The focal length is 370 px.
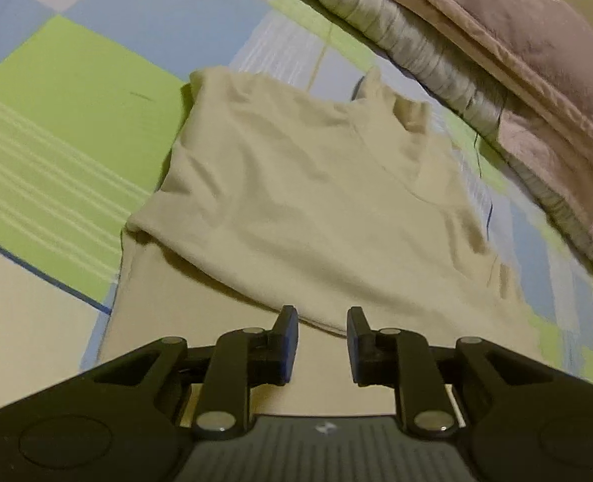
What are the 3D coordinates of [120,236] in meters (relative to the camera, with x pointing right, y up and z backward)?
(-0.095, 0.002, -0.185)

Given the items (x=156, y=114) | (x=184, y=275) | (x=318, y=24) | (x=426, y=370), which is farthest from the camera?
(x=318, y=24)

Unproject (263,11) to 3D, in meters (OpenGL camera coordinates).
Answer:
(-0.038, 0.232, -0.328)

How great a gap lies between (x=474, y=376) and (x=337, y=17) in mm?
460

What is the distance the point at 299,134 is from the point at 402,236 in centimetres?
12.7

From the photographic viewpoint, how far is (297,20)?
35.6 centimetres

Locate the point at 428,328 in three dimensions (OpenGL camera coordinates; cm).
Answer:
(10.8, -7.3, -28.9)

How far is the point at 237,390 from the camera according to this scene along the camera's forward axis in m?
0.07

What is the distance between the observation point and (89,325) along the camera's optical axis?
0.516ft

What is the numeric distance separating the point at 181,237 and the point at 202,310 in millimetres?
40

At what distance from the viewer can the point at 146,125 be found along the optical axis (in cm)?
21.7

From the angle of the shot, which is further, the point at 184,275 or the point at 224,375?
the point at 184,275

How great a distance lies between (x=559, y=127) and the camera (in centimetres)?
47.6

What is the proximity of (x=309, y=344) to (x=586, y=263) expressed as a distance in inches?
32.15

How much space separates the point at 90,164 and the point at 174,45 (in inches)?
5.04

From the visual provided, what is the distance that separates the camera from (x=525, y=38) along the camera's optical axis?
1.325 ft

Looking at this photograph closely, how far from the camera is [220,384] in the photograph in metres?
0.07

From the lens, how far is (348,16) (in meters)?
0.40

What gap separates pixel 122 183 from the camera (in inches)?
7.68

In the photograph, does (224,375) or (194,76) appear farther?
(194,76)

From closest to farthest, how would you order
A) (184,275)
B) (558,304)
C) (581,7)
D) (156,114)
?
(184,275), (156,114), (558,304), (581,7)

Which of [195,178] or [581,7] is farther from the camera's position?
[581,7]

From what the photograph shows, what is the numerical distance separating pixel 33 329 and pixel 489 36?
562 millimetres
